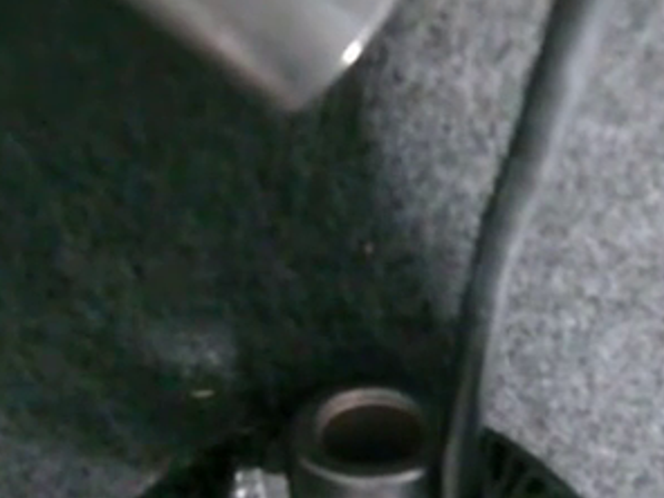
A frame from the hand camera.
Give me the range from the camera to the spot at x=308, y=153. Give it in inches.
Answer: That's 5.0 inches.
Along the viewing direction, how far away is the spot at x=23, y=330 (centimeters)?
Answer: 14.1 centimeters or so.
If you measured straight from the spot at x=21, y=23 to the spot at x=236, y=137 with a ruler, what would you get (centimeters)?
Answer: roughly 2.7 centimeters
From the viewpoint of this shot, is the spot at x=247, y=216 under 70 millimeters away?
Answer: no
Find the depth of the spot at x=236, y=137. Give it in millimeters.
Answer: 127 millimeters or so.
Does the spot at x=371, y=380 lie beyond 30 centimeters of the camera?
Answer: no
